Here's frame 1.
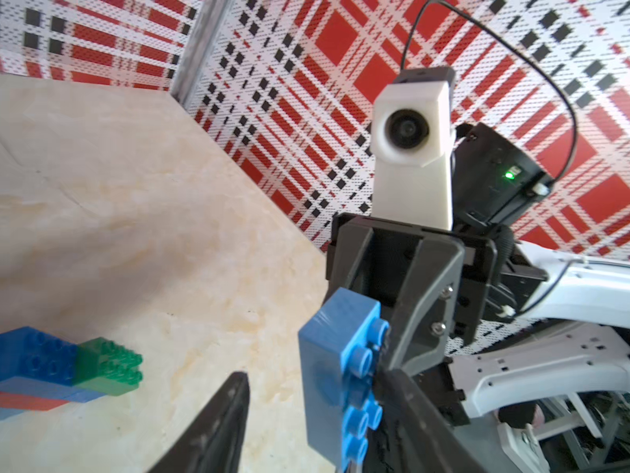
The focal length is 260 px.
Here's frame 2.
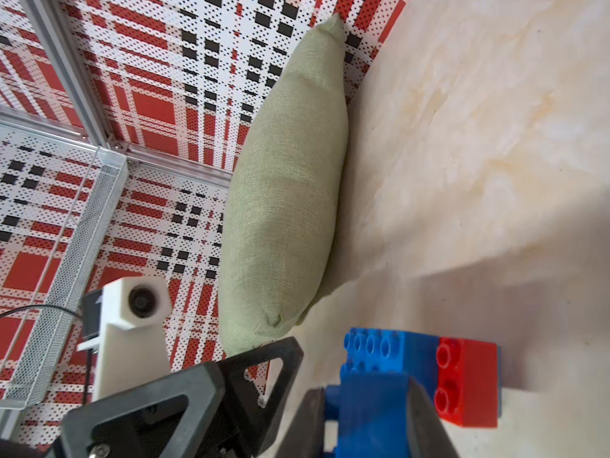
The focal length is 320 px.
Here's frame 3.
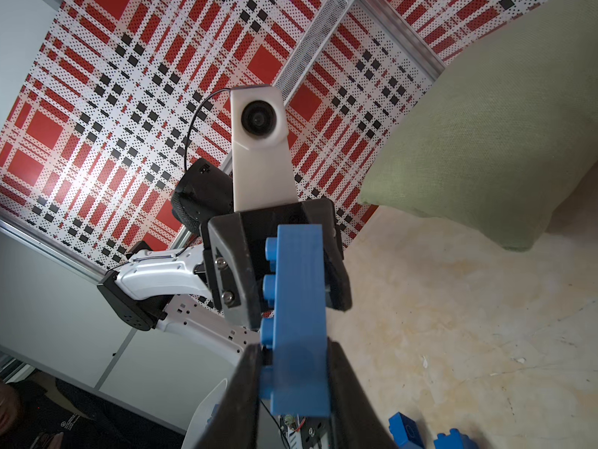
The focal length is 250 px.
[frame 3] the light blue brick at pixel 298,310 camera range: 10 cm
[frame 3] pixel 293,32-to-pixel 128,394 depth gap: 24 cm
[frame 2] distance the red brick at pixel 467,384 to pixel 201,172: 83 cm
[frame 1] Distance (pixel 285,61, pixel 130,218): 45 cm
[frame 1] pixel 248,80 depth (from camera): 64 cm
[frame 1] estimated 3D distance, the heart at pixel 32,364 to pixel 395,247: 25 cm
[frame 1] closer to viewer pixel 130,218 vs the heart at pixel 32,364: the heart at pixel 32,364
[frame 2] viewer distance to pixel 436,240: 22 cm
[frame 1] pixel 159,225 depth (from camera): 40 cm
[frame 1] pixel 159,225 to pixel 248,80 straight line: 42 cm
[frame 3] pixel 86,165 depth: 66 cm
